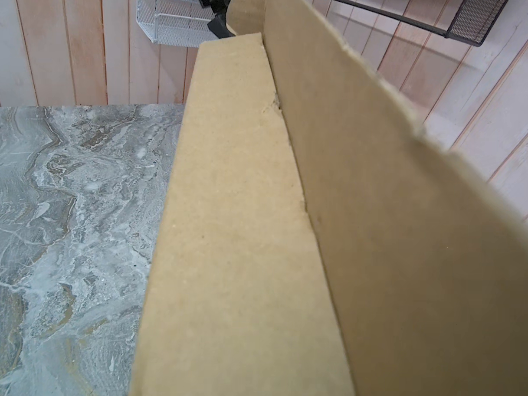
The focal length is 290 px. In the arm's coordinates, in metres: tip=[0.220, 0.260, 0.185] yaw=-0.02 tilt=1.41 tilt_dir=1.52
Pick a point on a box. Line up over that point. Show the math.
Box: pixel (226, 263)
Spot straight below the gripper: (235, 368)
Gap right in the picture ≈ -0.009 m
Gap up in the picture ≈ 0.008 m
Picture right, in the arm's axes = (cos(yaw), sin(yaw)) = (cos(-0.02), sin(-0.02)) = (1.000, -0.020)
Picture up, in the arm's axes = (-sin(yaw), cos(yaw)) = (0.020, 1.000)
Move = gap right · picture right + gap up · picture up = -0.009 · (1.000, -0.020) + 0.008 · (0.020, 1.000) = (-0.009, 0.008) m
New position = tip + move = (0.220, 0.260) + (-0.009, 0.008) = (0.211, 0.268) m
Distance to move = √((-0.009)² + 0.008²) = 0.012 m
Lined up before moving (within 0.02 m)? 0.012 < 0.02, so yes
